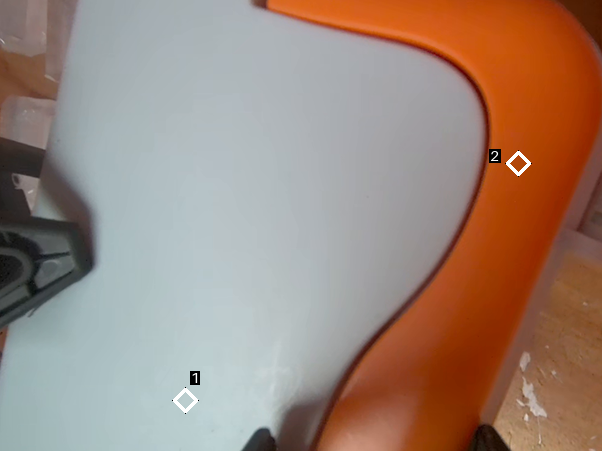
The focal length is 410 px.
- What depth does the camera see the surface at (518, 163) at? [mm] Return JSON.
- {"result_mm": 71}
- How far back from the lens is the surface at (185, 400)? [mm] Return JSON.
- {"result_mm": 118}
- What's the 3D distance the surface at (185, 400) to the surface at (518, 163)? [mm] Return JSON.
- {"result_mm": 101}
